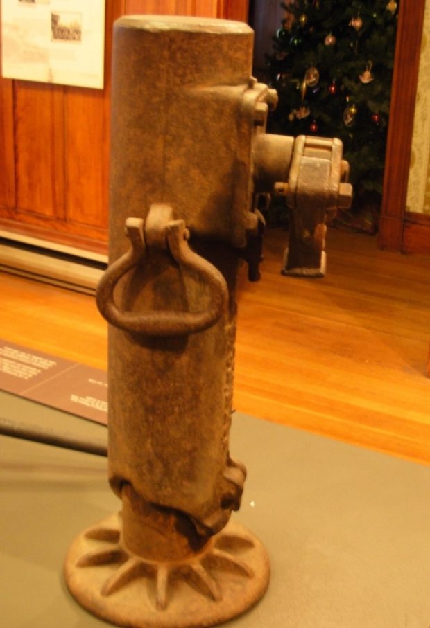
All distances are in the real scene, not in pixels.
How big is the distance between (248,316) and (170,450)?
2.33 m

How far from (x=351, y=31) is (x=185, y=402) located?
4460 mm

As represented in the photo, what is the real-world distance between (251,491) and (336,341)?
62.5 inches

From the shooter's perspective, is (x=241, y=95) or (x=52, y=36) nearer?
(x=241, y=95)

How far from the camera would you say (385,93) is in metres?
5.28

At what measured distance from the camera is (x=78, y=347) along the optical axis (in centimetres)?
331

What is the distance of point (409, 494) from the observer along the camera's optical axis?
208 cm

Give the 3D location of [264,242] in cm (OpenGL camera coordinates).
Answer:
(30, 43, -513)

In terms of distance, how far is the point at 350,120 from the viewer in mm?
5297

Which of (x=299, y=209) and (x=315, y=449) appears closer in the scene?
(x=299, y=209)

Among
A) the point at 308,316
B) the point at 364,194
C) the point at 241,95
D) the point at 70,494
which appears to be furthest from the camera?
the point at 364,194

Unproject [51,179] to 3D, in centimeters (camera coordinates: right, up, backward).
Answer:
(-79, 65, -411)

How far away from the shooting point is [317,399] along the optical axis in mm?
2943

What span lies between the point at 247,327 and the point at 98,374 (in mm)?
1070

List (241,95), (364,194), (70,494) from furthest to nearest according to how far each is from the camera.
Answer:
(364,194), (70,494), (241,95)

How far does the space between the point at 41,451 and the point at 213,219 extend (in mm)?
1073

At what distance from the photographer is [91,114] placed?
3.87 metres

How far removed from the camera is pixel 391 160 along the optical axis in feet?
16.4

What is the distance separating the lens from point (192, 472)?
151 centimetres

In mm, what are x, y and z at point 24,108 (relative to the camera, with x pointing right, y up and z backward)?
(-916, 991, -4098)

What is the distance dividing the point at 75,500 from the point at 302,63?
409 cm

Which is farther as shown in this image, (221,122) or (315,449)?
(315,449)

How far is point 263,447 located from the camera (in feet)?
7.48
